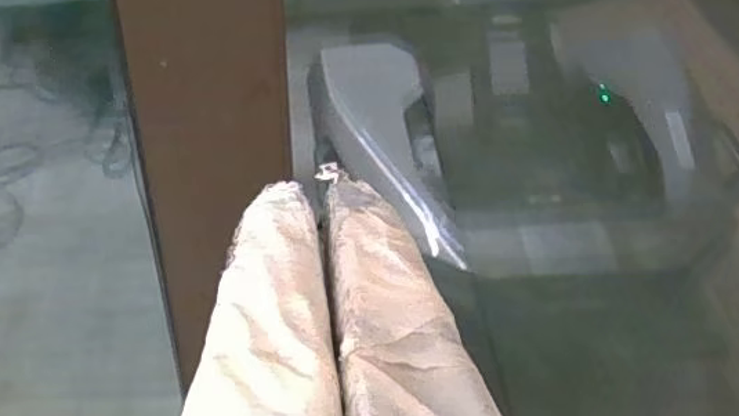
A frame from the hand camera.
<question>From where this photo was taken, how far away is point (x=185, y=162) in m? Round it. Return JSON.</question>
<answer>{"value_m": 0.49}</answer>
<question>Point (x=21, y=75): more than 0.7 m from the lens or not? Return JSON.</question>
<answer>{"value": false}</answer>
<question>Relative to point (x=421, y=31), how far back does point (x=138, y=336) sit in m? Round it. Return JSON.</question>
<answer>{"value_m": 0.13}</answer>
<question>For point (x=57, y=238) and point (x=118, y=18), whose distance to the camera is larger? Return JSON.</question>
<answer>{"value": "point (x=57, y=238)"}</answer>
<question>Checking: how far is point (x=598, y=111) from point (x=185, y=162) in m? Round it. Return JSON.</question>
<answer>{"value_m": 0.25}</answer>
<question>What's the camera's distance to point (x=598, y=111) in m? Round it. Return JSON.</question>
<answer>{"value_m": 0.57}</answer>
<question>How distant is point (x=138, y=336) from point (x=118, y=18) in m? Round it. Return JSON.</question>
<answer>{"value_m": 0.29}</answer>
<question>what is distance between point (x=57, y=238) and point (x=421, y=31)
In m, please. Round it. Return JSON.</question>
<answer>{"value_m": 0.27}</answer>
